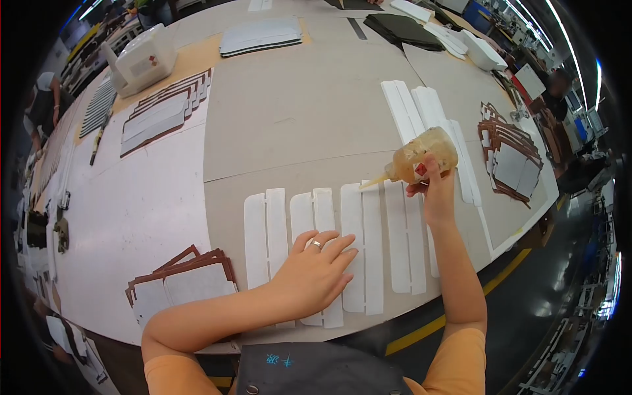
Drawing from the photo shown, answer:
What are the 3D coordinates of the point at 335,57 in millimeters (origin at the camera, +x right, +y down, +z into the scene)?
(39, -379, 420)

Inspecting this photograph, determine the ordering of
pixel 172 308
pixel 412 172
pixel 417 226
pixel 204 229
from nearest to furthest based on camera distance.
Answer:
pixel 172 308 < pixel 412 172 < pixel 204 229 < pixel 417 226

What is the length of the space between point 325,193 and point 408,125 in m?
0.245

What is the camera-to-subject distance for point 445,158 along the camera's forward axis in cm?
24.0

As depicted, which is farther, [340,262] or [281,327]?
[281,327]

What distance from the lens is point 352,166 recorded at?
0.359 metres

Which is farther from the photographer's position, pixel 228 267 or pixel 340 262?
pixel 228 267

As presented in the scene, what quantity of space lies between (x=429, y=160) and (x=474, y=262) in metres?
0.279

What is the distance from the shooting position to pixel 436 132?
0.788ft

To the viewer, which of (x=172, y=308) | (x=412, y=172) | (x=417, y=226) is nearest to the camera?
(x=172, y=308)

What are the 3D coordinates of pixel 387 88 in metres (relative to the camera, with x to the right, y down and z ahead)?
(0.158, -0.276, 0.405)

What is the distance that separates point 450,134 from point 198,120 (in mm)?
577

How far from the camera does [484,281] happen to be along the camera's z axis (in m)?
1.144

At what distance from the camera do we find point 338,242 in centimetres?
25.5

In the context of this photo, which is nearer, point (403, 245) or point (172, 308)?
point (172, 308)

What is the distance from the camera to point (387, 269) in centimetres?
31.3

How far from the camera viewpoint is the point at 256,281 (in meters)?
0.291

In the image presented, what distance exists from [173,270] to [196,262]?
4.9 cm

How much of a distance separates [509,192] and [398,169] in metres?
0.422

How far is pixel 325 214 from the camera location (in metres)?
0.327

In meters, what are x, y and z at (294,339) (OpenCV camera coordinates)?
(-0.041, 0.211, 0.266)

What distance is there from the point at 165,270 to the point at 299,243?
25.2cm

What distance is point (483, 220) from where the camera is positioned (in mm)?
359
